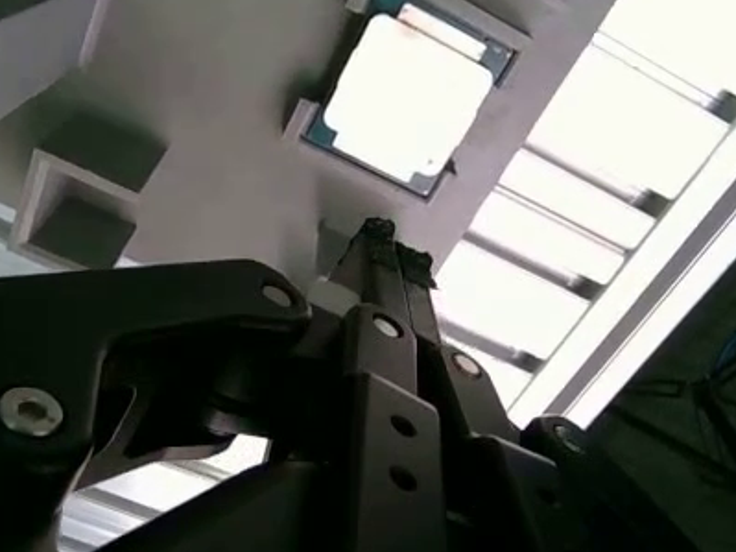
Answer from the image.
The spot at column 526, row 117 is how far from the cpu @ column 403, row 93? Round it. Say it as you would aloud. -> five centimetres
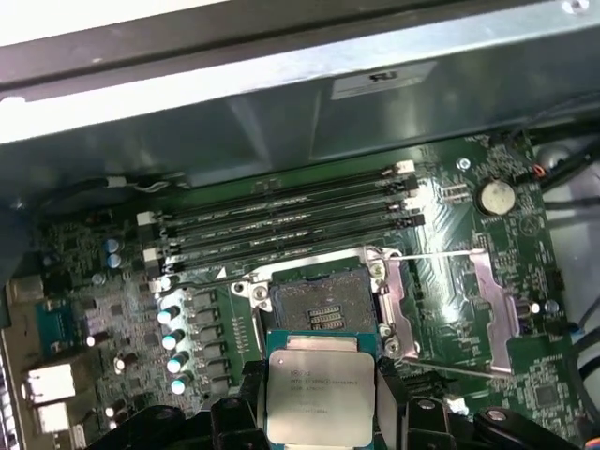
The socket @ column 318, row 305 is how far from the spot at column 305, row 260? Round it. Say it as you would aloud. -> three centimetres
